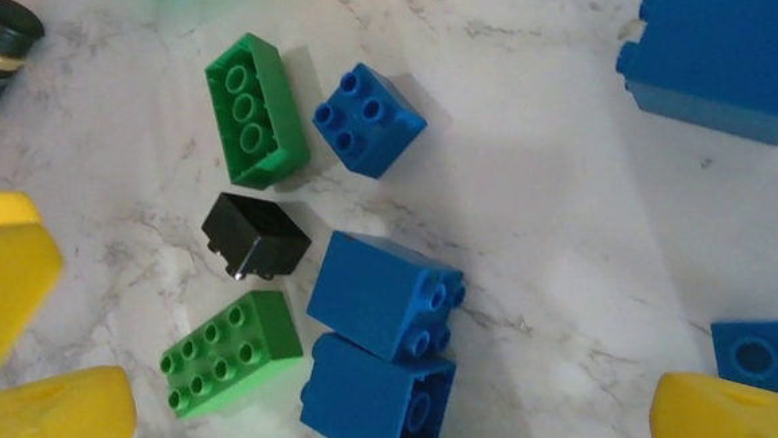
**Question:** Sharing only one half of the picture, right or left, which half would mostly leave out the green lego at (x=247, y=343)?
**Answer:** right

**Question:** From the camera's view, can you rule out the green lego at (x=247, y=343) being to the right of the square blue brick at (x=382, y=410)?
**Answer:** yes

